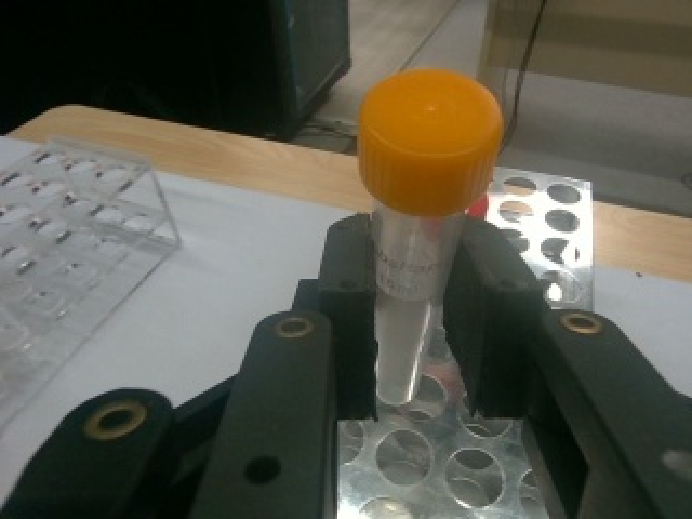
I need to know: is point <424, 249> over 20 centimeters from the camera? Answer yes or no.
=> No.
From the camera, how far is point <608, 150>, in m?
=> 1.648 meters.
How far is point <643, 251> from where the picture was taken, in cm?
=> 34.9 centimeters.
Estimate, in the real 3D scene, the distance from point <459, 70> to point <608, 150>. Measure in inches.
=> 32.0 inches.
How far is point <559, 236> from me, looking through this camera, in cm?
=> 22.7 centimeters.
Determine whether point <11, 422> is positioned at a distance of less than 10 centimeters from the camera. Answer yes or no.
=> No.
